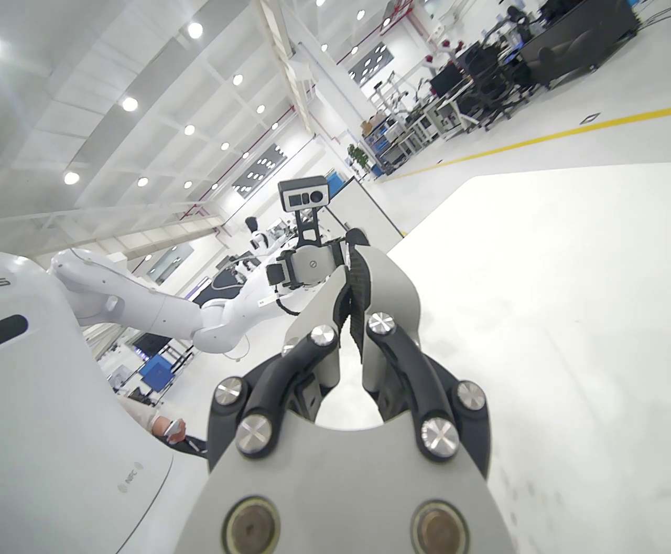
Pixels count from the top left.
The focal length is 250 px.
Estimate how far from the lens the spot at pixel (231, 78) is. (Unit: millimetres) 4307mm
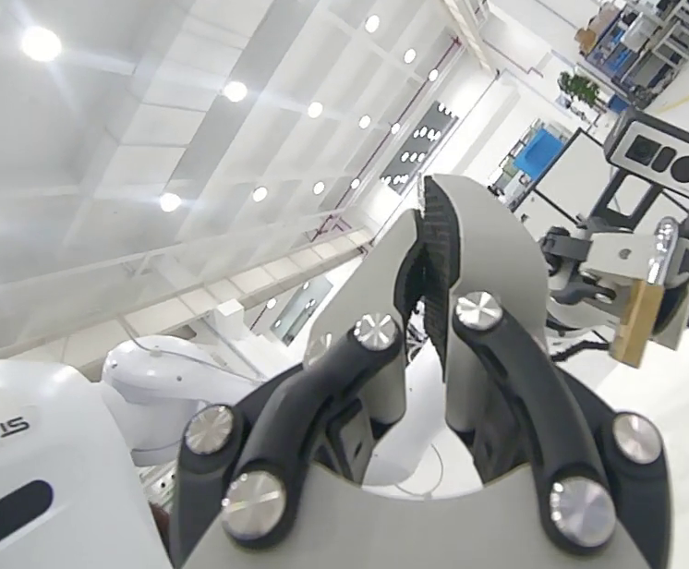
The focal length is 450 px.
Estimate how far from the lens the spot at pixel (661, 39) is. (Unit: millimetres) 4831mm
